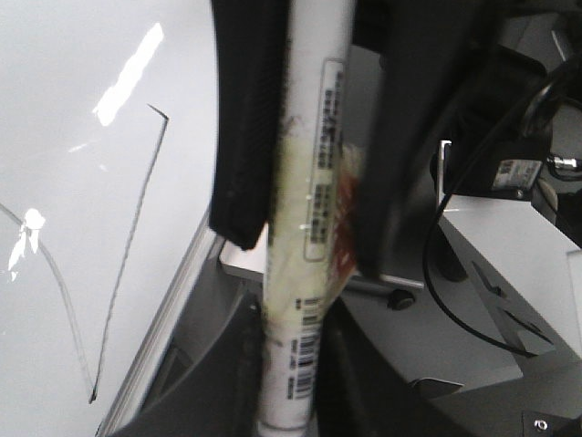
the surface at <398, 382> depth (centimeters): 7.8
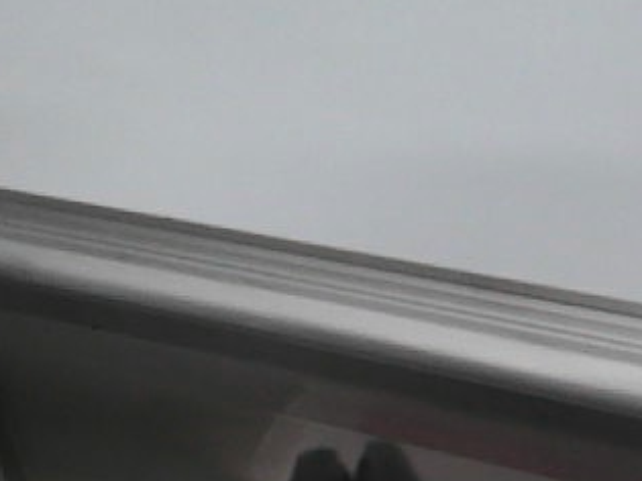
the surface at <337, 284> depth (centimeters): 21.6
